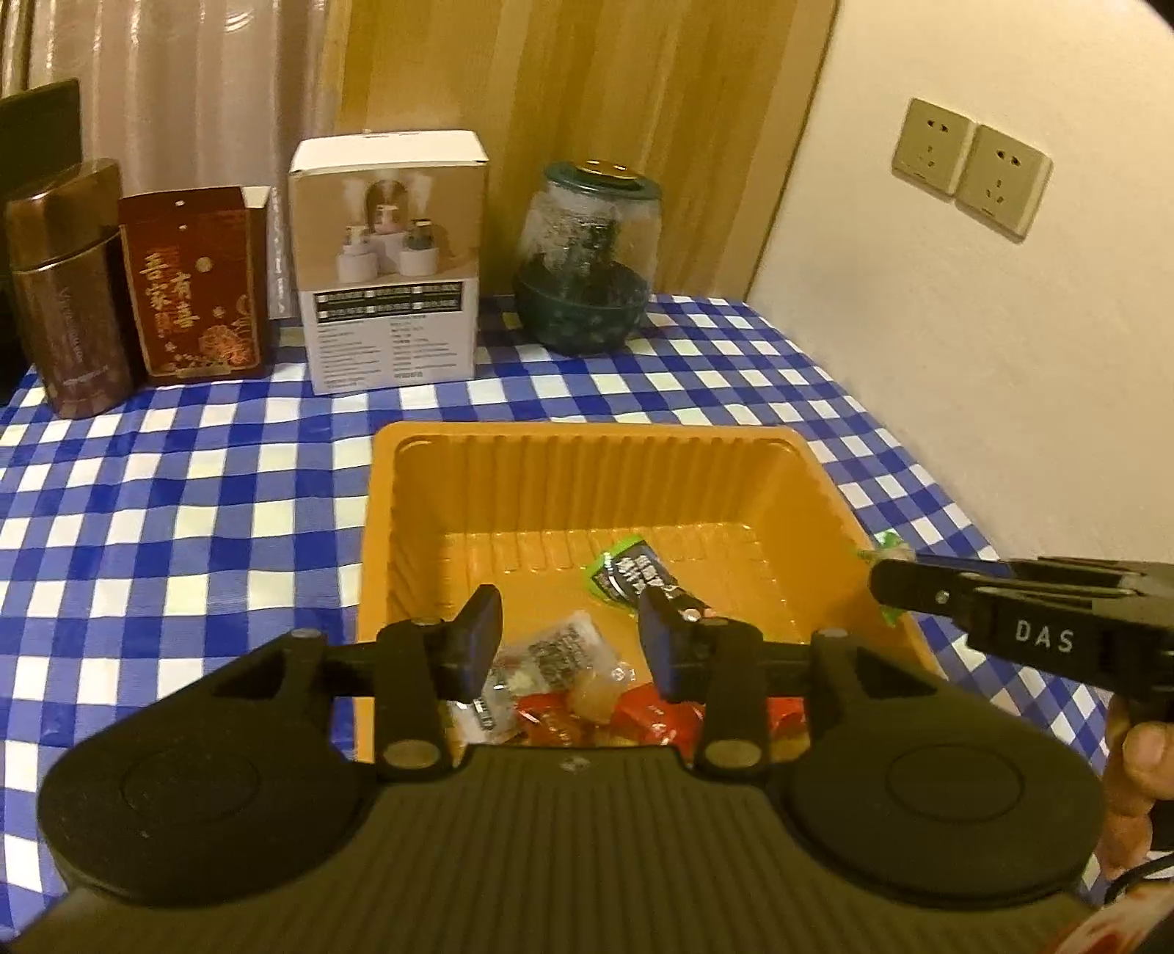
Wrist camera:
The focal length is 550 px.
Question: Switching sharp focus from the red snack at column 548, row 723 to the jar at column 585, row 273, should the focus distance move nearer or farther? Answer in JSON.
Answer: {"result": "farther"}

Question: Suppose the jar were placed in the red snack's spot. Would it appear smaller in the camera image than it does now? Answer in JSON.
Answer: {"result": "no"}

